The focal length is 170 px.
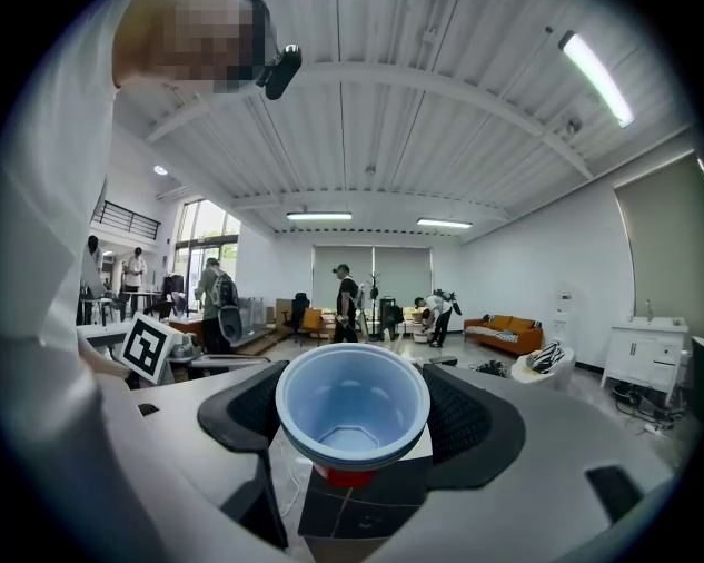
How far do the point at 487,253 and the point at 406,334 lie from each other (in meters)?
3.029

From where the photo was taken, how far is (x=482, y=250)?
3.708 metres

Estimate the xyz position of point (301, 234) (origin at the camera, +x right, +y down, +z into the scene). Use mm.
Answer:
(-1436, -1357, 4618)

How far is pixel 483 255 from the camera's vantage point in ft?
12.042

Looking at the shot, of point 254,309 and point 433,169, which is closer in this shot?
point 433,169

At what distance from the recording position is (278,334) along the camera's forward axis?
407.4cm

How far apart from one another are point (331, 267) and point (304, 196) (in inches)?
91.61

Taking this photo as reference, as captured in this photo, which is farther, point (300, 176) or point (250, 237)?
point (250, 237)

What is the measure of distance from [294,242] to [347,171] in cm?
293.6

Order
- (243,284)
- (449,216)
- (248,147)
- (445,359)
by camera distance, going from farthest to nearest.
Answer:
1. (243,284)
2. (449,216)
3. (248,147)
4. (445,359)

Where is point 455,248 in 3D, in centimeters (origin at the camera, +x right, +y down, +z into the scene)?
(314.6, -100.6, 458.5)

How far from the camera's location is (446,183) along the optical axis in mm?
2234

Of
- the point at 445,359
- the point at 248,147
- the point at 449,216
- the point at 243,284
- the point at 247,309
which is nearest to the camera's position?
the point at 445,359

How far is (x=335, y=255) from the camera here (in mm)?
4728

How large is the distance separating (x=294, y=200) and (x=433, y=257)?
3963 millimetres

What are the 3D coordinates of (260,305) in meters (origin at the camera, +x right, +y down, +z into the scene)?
(-2.512, 0.656, 4.275)

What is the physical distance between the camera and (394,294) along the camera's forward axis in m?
4.692

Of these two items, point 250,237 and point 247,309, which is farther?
point 250,237

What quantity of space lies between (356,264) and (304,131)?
139.09 inches

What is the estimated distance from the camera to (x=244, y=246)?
4.554 meters

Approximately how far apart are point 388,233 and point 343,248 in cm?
138.3

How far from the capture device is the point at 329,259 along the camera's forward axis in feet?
15.484

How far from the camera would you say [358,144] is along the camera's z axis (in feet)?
5.474
